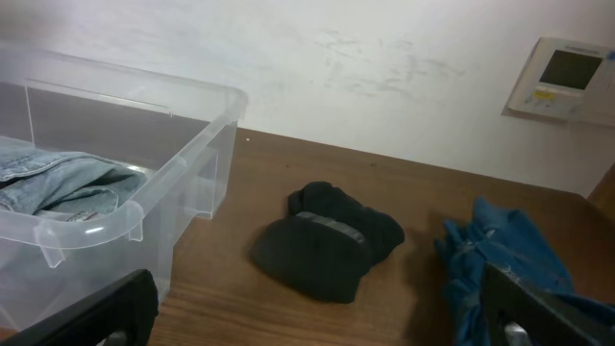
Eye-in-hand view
Question: Fingers closer to the black garment at 308,253 or the blue garment at 69,185?
Options: the black garment | the blue garment
Answer: the black garment

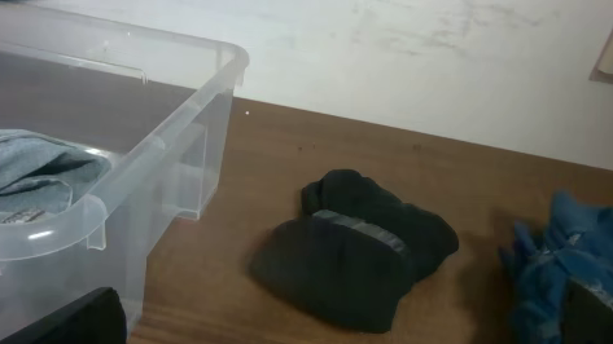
Question: Fingers closer to the blue garment at 4,176 or the black garment at 346,194?
Options: the blue garment | the black garment
Answer: the black garment

